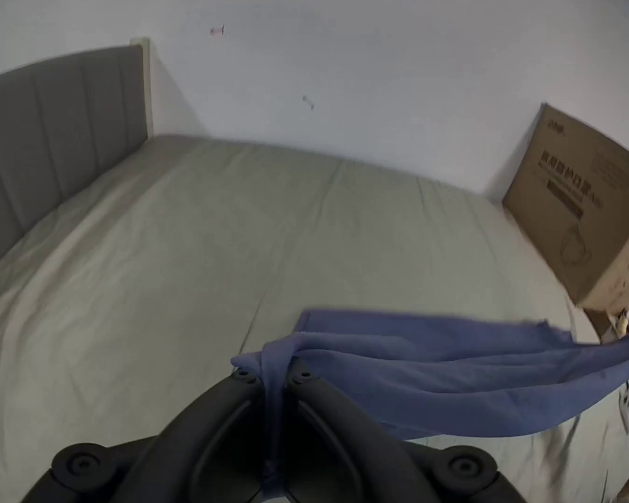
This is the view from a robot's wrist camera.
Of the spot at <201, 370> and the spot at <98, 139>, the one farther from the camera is the spot at <98, 139>.
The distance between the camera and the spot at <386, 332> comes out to 368 mm.
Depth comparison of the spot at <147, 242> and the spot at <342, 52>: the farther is the spot at <342, 52>.
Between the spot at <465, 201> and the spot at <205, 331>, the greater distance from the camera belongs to the spot at <465, 201>.
